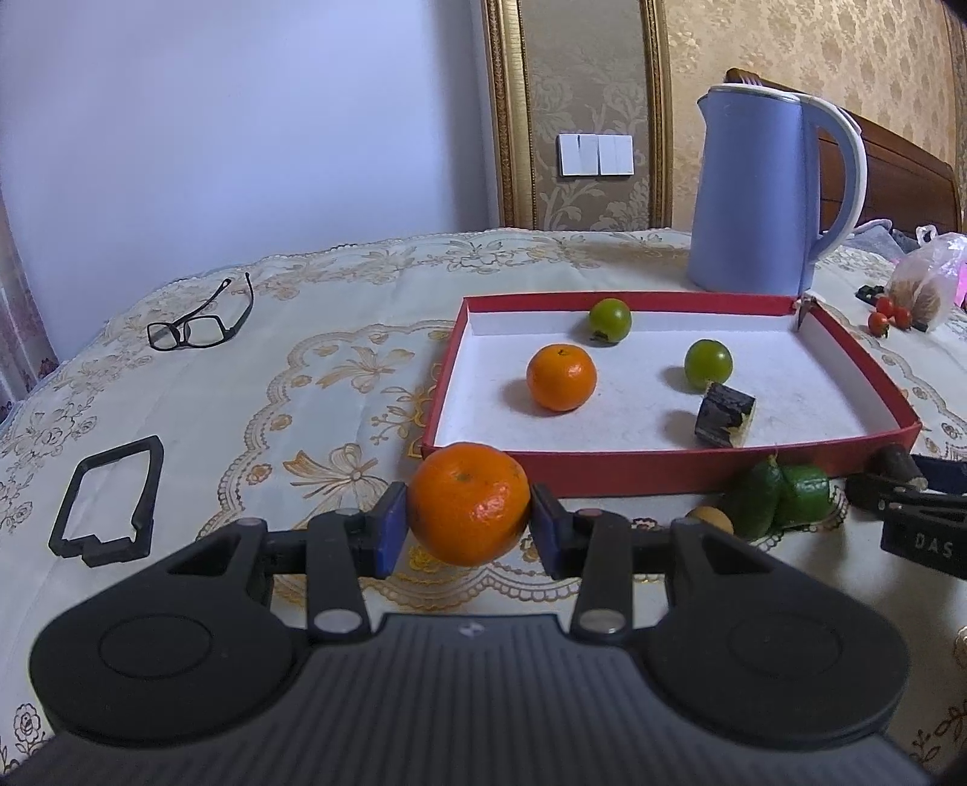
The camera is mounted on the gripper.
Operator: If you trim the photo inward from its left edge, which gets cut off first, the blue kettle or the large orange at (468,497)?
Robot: The large orange.
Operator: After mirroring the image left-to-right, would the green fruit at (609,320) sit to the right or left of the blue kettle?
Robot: Right.
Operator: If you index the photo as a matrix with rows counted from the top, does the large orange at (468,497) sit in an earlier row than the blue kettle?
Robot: No.
